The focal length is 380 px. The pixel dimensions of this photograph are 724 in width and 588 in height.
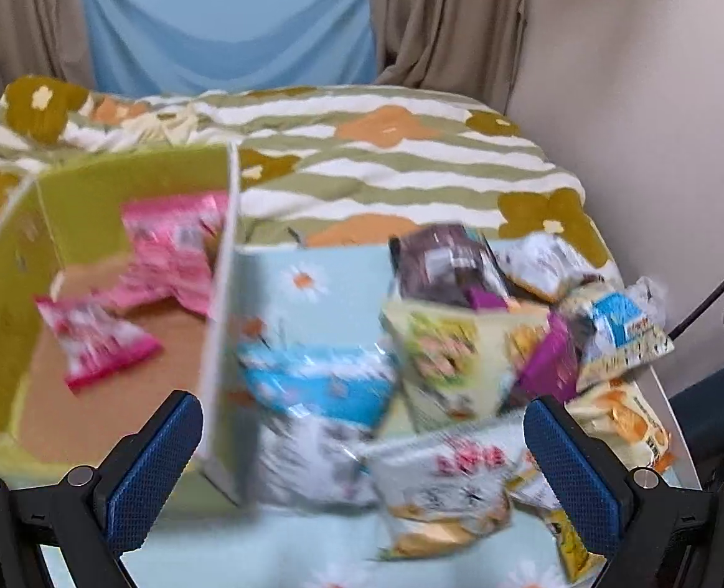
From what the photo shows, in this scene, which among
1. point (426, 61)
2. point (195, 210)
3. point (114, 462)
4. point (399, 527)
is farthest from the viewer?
point (426, 61)

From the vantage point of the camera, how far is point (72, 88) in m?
0.800

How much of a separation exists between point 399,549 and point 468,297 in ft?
0.641

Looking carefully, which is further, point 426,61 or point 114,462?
point 426,61

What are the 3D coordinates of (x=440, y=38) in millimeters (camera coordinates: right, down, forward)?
(287, -937, 1162)

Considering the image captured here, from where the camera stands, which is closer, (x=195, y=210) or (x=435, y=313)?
(x=435, y=313)

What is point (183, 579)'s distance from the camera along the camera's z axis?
0.642 ft

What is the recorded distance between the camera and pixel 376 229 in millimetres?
723

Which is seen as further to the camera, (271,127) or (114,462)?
(271,127)

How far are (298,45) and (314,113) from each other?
53.6cm

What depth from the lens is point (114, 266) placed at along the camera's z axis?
378 millimetres

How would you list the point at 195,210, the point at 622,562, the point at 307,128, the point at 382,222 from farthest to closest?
the point at 307,128 → the point at 382,222 → the point at 195,210 → the point at 622,562

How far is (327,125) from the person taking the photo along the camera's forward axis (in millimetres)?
1002

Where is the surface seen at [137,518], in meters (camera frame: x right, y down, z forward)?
(-0.050, 0.051, 0.064)

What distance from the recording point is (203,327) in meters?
0.337

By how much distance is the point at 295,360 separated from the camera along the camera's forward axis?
0.262 metres

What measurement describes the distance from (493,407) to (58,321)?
367mm

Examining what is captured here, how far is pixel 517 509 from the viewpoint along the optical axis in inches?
9.60

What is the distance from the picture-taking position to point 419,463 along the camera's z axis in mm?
207

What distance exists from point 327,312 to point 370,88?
1095 mm

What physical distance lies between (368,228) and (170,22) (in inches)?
49.92

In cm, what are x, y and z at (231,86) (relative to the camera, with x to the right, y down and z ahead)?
(-53.9, -85.4, 135.3)

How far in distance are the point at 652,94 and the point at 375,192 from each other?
0.837 metres
